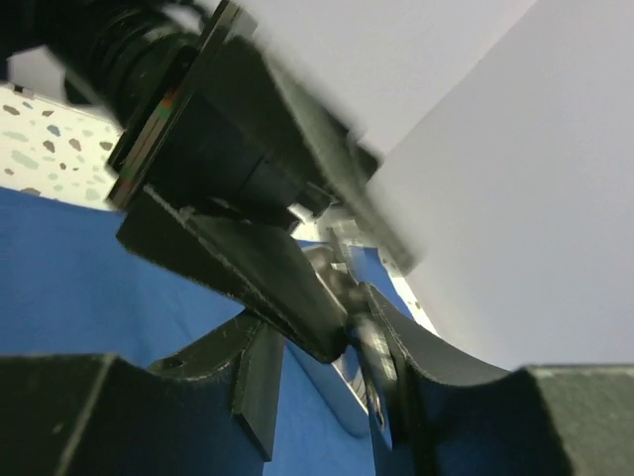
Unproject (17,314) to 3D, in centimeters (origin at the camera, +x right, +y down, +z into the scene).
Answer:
(-23.3, 5.4, 29.2)

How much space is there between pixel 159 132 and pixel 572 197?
683 millimetres

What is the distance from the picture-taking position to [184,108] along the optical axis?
11.6cm

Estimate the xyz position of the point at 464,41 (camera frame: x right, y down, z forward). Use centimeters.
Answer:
(26.1, -38.1, 72.5)

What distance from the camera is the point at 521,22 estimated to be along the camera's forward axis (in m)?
0.723

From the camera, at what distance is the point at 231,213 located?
0.148 metres

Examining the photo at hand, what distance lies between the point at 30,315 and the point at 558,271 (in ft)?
2.269

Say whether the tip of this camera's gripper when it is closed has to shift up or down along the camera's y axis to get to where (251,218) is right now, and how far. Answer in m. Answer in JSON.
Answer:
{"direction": "up", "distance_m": 0.028}

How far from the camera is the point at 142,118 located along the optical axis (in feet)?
0.401

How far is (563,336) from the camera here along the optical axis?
61.1 centimetres

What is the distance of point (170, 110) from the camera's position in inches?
4.63

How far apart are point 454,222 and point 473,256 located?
0.078 meters

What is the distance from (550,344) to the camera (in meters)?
0.622

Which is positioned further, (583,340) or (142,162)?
(583,340)

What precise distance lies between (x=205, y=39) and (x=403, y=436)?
0.115 metres

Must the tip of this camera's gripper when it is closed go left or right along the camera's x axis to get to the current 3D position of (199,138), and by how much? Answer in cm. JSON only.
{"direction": "left", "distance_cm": 4.0}

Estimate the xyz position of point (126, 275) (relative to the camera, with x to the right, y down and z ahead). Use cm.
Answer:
(-19.3, 3.0, 37.7)

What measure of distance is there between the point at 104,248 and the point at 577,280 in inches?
25.92

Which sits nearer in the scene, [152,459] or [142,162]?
[152,459]

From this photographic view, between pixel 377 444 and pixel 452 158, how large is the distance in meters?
0.760

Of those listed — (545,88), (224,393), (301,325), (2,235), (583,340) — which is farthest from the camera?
(545,88)

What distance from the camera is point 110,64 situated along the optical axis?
0.513ft

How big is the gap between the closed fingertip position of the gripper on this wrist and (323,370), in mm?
306

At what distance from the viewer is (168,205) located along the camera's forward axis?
0.116 meters

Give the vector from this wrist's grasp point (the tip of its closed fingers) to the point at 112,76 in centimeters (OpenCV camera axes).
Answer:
(-8.5, -8.6, 0.7)

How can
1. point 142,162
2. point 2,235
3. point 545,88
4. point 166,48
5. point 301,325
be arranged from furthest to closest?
point 545,88 > point 2,235 > point 166,48 > point 142,162 > point 301,325

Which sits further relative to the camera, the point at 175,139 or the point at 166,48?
the point at 166,48
